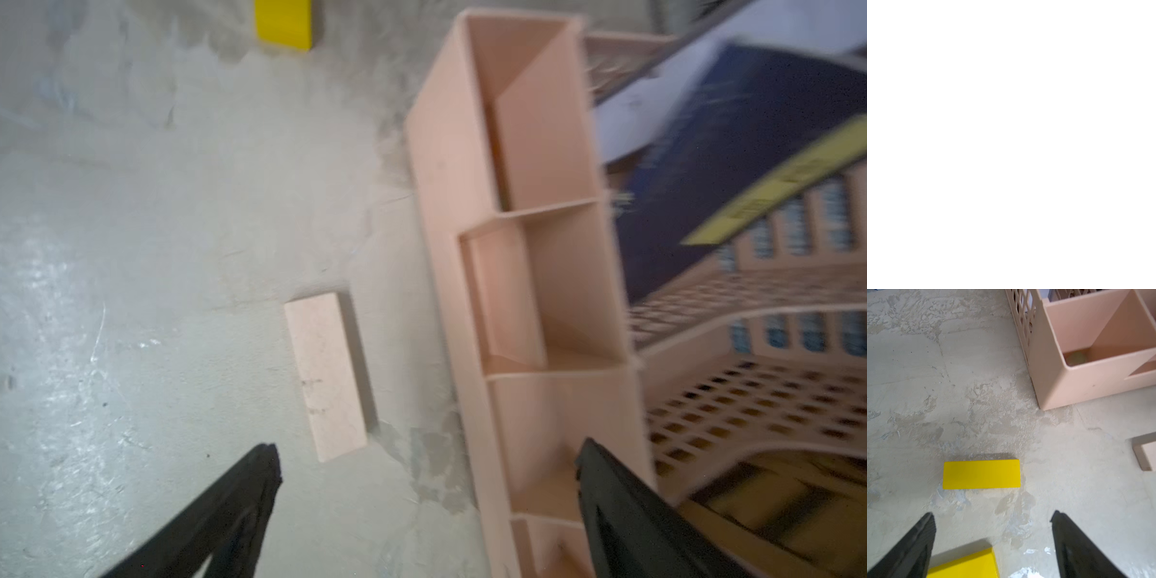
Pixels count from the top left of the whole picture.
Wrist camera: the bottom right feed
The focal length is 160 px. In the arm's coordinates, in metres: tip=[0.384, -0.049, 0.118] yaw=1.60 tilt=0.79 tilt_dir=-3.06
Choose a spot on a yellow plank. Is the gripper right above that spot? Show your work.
Yellow plank: at (981, 474)
Where the gripper would land: (1003, 504)
Offset right in the picture ≈ -0.025 m
Offset up in the picture ≈ 0.032 m
Picture right, in the arm's axes = (cos(yaw), sin(yaw)) = (cos(1.60), sin(1.60)) = (-0.029, 1.000)
Picture up, in the arm's axes = (-sin(yaw), cos(yaw)) = (-1.000, -0.029)
Move = offset right · picture right + offset up · picture up = -0.025 · (-0.029, 1.000) + 0.032 · (-1.000, -0.029) = (-0.031, -0.026) m
New position = tip + move = (0.384, -0.049) + (-0.031, -0.026) = (0.353, -0.075) m
Distance to move = √((-0.031)² + (-0.026)²) = 0.040 m
Lined up (within 0.02 m)? 0.040 ≥ 0.02, so no
